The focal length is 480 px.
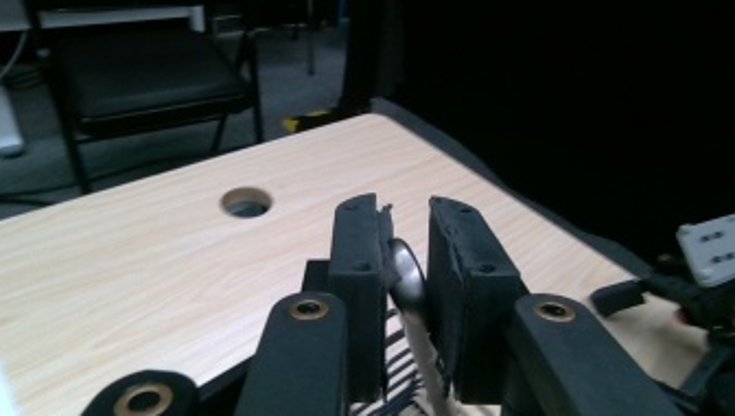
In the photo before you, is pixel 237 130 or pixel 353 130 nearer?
pixel 353 130

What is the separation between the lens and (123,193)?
0.45 m

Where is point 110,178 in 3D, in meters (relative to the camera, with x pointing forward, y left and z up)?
(1.459, 0.793, 0.091)

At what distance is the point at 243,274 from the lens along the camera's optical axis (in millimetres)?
389

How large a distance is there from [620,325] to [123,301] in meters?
0.40

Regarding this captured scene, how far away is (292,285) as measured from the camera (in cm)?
38.6

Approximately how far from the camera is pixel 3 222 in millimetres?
401

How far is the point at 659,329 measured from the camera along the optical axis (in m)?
0.40

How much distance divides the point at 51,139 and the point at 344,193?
152.2 centimetres

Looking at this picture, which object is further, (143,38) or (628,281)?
(143,38)

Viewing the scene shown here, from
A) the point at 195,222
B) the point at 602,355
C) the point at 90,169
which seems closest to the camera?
the point at 602,355

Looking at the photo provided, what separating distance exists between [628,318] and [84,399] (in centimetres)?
41.6

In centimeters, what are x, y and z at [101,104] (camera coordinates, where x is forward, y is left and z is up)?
(97.7, 54.9, 21.4)

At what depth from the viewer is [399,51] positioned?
5.372 ft

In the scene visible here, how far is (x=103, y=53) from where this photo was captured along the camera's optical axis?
3.751 feet

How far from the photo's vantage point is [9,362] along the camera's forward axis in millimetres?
304

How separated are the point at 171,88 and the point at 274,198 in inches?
28.30

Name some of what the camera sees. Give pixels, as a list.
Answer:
- slim metal utensil (416, 325)
